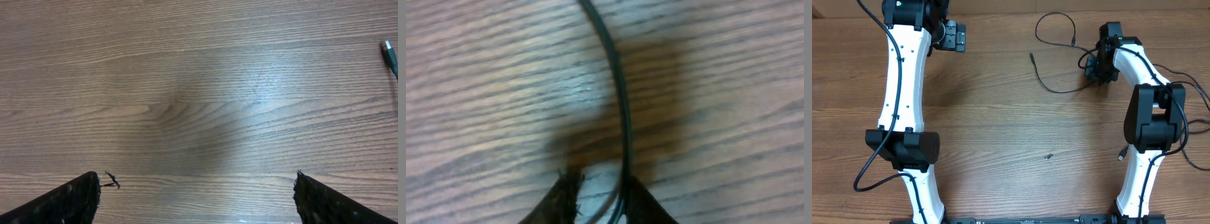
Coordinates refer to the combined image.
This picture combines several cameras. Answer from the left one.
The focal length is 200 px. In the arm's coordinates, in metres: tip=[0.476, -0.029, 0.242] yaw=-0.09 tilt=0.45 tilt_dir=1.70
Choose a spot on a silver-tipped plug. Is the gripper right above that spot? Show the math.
Silver-tipped plug: pixel (388, 55)
Spot straight below the gripper: (213, 129)
Gap right in the image ≈ 0.262 m
Gap up in the image ≈ 0.120 m
Image right, in the arm's axes = (cos(yaw), sin(yaw)) = (cos(-0.09), sin(-0.09)) = (0.996, -0.090)
Image up, in the arm's axes = (-sin(yaw), cos(yaw)) = (0.090, 0.996)
Move = gap right × image right + gap up × image up = 0.262 × (0.996, -0.090) + 0.120 × (0.090, 0.996) = (0.272, 0.096) m
Goal = tip + move = (0.476, -0.029) + (0.272, 0.096) = (0.748, 0.067) m
Distance to move = √(0.272² + 0.096²) = 0.288 m
Lined up (within 0.02 m)? 0.288 ≥ 0.02, so no
